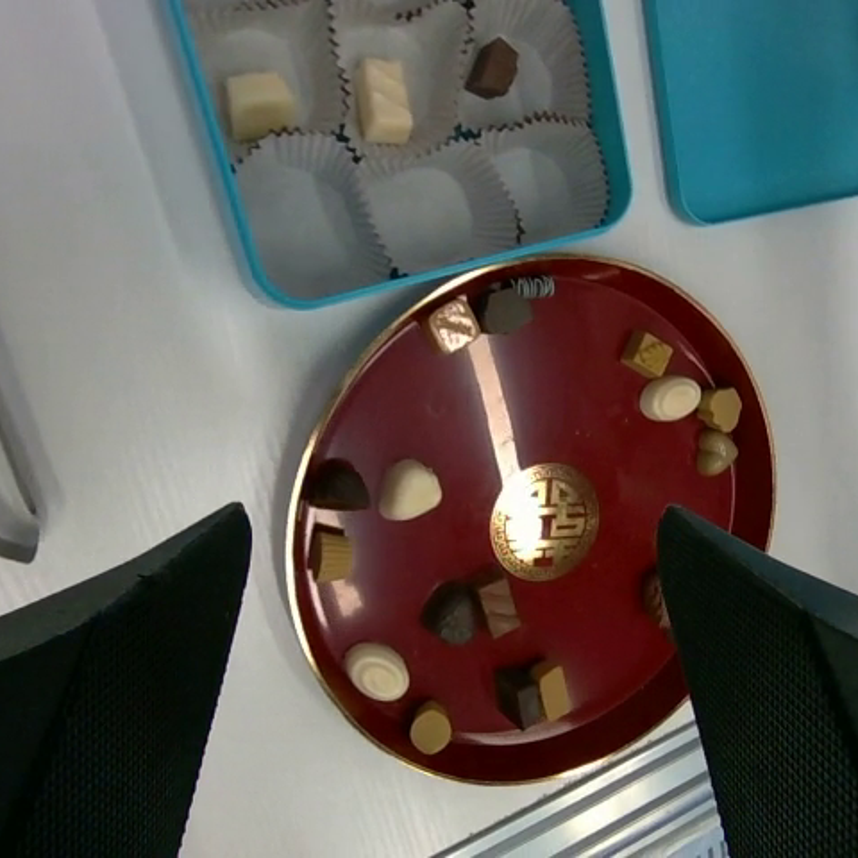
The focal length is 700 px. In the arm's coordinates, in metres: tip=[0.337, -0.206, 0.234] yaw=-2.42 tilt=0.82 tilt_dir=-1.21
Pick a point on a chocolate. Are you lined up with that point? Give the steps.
Chocolate: at (496, 63)
Going straight down, the gripper lands at: (298, 417)
Error right in the image ≈ 0.094 m
Error up in the image ≈ 0.173 m
Image right, in the arm's axes = (cos(yaw), sin(yaw)) = (cos(-2.42), sin(-2.42)) = (-0.751, -0.661)
Image up, in the arm's axes = (-sin(yaw), cos(yaw)) = (0.661, -0.751)
Move = error right × image right + error up × image up = 0.094 × (-0.751, -0.661) + 0.173 × (0.661, -0.751) = (0.044, -0.192) m
Goal = tip + move = (0.337, -0.206) + (0.044, -0.192) = (0.381, -0.398) m
Distance to move = √(0.044² + (-0.192)²) = 0.197 m
Lined up (within 0.02 m)? 0.197 ≥ 0.02, so no
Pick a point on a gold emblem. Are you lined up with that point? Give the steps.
Gold emblem: at (544, 519)
Going straight down, the gripper lands at: (298, 417)
Error right in the image ≈ 0.139 m
Error up in the image ≈ -0.064 m
Image right, in the arm's axes = (cos(yaw), sin(yaw)) = (cos(-2.42), sin(-2.42)) = (-0.751, -0.661)
Image up, in the arm's axes = (-sin(yaw), cos(yaw)) = (0.661, -0.751)
Move = error right × image right + error up × image up = 0.139 × (-0.751, -0.661) + (-0.064) × (0.661, -0.751) = (-0.147, -0.044) m
Goal = tip + move = (0.337, -0.206) + (-0.147, -0.044) = (0.190, -0.250) m
Distance to move = √((-0.147)² + (-0.044)²) = 0.153 m
Lined up (within 0.02 m)? 0.153 ≥ 0.02, so no
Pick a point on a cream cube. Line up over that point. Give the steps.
Cream cube: at (261, 102)
Going straight down, the gripper lands at: (298, 417)
Error right in the image ≈ -0.017 m
Error up in the image ≈ 0.140 m
Image right, in the arm's axes = (cos(yaw), sin(yaw)) = (cos(-2.42), sin(-2.42)) = (-0.751, -0.661)
Image up, in the arm's axes = (-sin(yaw), cos(yaw)) = (0.661, -0.751)
Move = error right × image right + error up × image up = -0.017 × (-0.751, -0.661) + 0.140 × (0.661, -0.751) = (0.105, -0.094) m
Goal = tip + move = (0.337, -0.206) + (0.105, -0.094) = (0.442, -0.300) m
Distance to move = √(0.105² + (-0.094)²) = 0.141 m
Lined up before the move (within 0.02 m)? 0.141 ≥ 0.02, so no
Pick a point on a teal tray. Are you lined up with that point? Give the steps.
Teal tray: at (778, 90)
Going straight down, the gripper lands at: (298, 417)
Error right in the image ≈ 0.294 m
Error up in the image ≈ 0.194 m
Image right, in the arm's axes = (cos(yaw), sin(yaw)) = (cos(-2.42), sin(-2.42)) = (-0.751, -0.661)
Image up, in the arm's axes = (-sin(yaw), cos(yaw)) = (0.661, -0.751)
Move = error right × image right + error up × image up = 0.294 × (-0.751, -0.661) + 0.194 × (0.661, -0.751) = (-0.093, -0.340) m
Goal = tip + move = (0.337, -0.206) + (-0.093, -0.340) = (0.244, -0.546) m
Distance to move = √((-0.093)² + (-0.340)²) = 0.352 m
Lined up (within 0.02 m)? 0.352 ≥ 0.02, so no
